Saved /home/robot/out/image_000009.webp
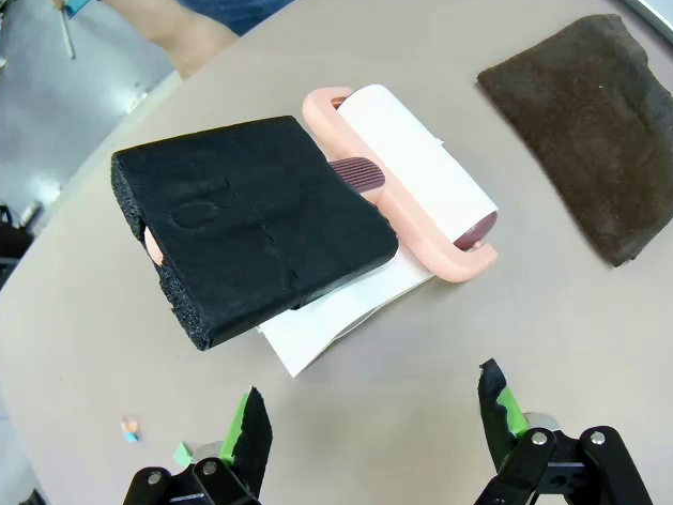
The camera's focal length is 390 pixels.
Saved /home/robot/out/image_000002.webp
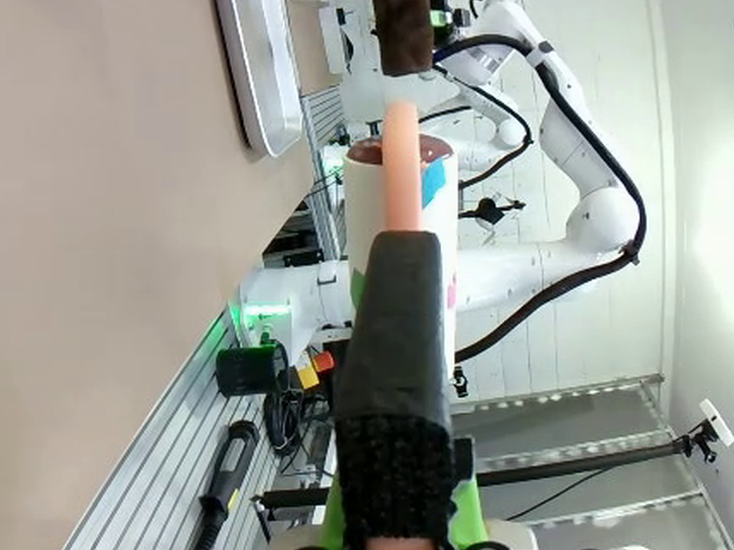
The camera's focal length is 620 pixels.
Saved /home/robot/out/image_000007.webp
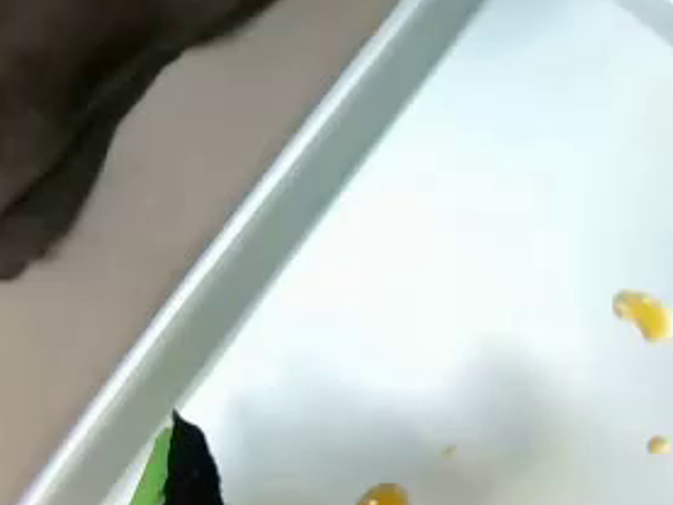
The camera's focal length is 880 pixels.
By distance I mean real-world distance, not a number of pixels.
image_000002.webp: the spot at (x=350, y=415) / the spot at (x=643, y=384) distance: 456.0 cm
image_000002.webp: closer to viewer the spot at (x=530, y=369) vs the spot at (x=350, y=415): the spot at (x=350, y=415)
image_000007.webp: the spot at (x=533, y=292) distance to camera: 25.5 cm
